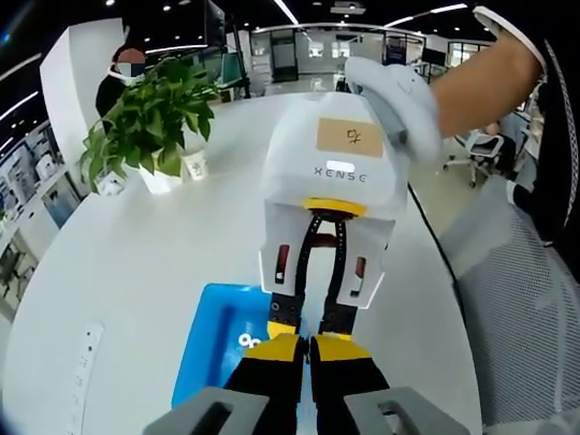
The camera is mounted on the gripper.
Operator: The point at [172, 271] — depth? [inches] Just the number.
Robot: 13.8
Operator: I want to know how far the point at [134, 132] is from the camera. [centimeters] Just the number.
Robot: 40.2
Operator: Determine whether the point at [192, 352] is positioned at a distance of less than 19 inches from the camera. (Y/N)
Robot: Y.
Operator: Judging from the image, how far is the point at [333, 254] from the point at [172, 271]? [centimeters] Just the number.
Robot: 27.6
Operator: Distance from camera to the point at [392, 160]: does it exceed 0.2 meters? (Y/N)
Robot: N.
